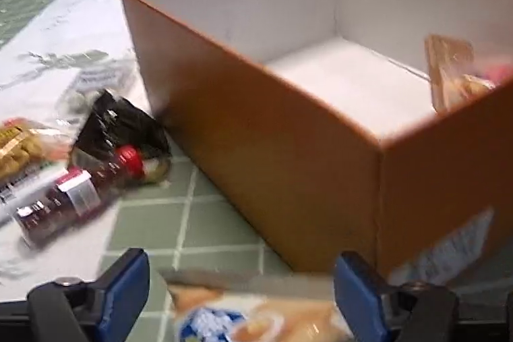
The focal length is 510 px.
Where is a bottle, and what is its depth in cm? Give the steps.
Position in the image: (77, 195)
Edge pixels: (68, 170), (94, 215)
Size in pixels = √((94 - 68)² + (215 - 170)²) = 52 px
Physical size ≈ 3.5 cm
Distance from the camera = focal length × physical size / size in pixels = 510 × 3.5 / 52 = 34.3 cm
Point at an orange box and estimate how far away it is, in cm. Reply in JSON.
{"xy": [276, 89], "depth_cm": 20.4}
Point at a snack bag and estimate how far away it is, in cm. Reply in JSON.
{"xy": [245, 341], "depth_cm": 17.2}
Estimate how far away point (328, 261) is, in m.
0.223
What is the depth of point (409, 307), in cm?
9.1
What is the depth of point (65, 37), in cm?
66.1
